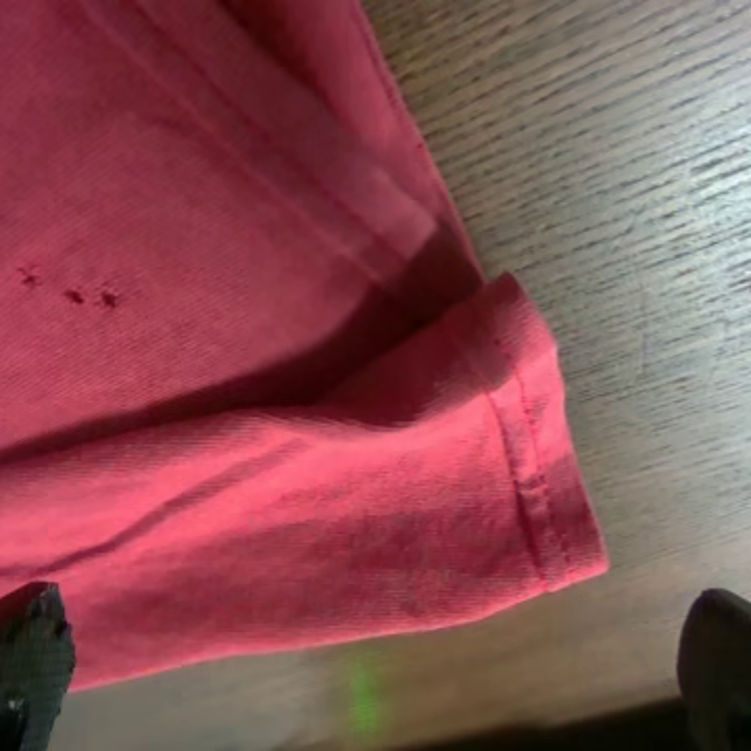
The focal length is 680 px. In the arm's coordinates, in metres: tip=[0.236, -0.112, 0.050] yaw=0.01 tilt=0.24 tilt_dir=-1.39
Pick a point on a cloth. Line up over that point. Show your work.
Cloth: pixel (128, 361)
Where the gripper would land: (366, 407)
Error right in the image ~ -0.047 m
Error up in the image ~ 0.003 m
Image right, in the arm's axes = (cos(yaw), sin(yaw)) = (cos(0.01), sin(0.01)) = (1.000, 0.010)
Image up, in the arm's axes = (-sin(yaw), cos(yaw)) = (-0.010, 1.000)
Move = error right * image right + error up * image up = -0.047 * (1.000, 0.010) + 0.003 * (-0.010, 1.000) = (-0.047, 0.003) m
Goal = tip + move = (0.236, -0.112) + (-0.047, 0.003) = (0.189, -0.109) m
Length of the move = sqrt((-0.047)**2 + 0.003**2) = 0.047 m
Lined up to begin with (within 0.02 m)? 0.047 >= 0.02, so no
